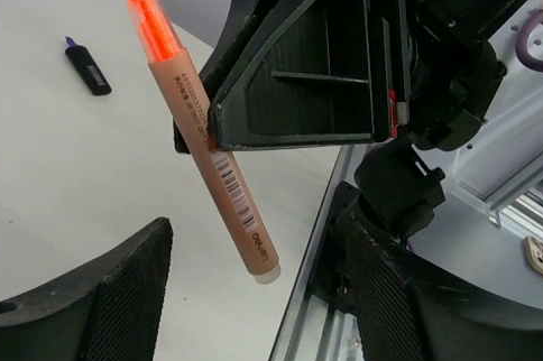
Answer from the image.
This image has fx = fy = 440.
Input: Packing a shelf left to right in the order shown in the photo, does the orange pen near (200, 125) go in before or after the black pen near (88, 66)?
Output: after
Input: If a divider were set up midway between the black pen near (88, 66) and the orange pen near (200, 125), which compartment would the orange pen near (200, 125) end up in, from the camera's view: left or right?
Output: right
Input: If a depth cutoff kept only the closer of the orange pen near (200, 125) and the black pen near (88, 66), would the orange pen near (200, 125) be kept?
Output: yes
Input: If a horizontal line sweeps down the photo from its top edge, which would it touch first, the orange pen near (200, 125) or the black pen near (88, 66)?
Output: the black pen
